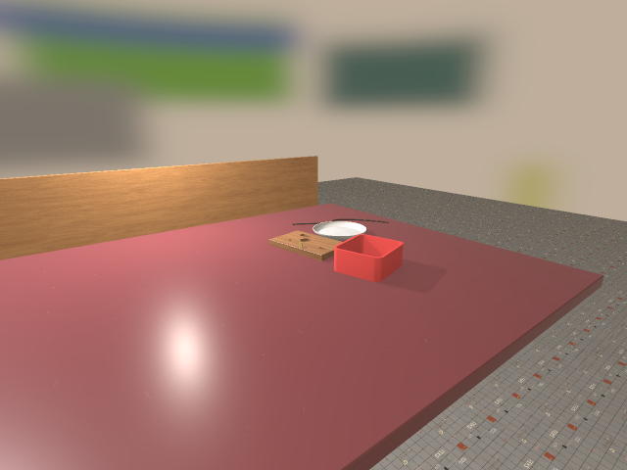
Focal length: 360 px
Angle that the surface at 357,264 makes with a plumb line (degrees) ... 0 degrees
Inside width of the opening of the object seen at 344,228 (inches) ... 6.4 in
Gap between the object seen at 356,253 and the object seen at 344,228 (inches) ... 4.0 in
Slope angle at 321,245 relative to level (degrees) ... 0 degrees
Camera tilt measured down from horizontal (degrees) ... 17 degrees
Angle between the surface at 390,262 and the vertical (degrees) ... 0 degrees
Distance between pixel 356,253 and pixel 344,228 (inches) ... 14.6 in
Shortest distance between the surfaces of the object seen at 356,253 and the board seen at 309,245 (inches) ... 1.7 in
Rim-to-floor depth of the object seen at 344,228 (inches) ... 0.6 in
